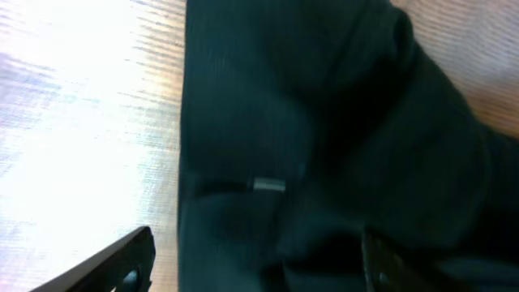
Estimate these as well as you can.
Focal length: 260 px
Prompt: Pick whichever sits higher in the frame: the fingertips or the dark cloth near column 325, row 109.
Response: The dark cloth near column 325, row 109.

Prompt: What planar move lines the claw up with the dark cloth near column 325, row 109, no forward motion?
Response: Right by 1.3 inches / up by 1.3 inches.

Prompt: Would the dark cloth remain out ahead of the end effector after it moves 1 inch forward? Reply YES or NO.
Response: YES.

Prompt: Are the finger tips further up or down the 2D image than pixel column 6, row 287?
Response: Up.

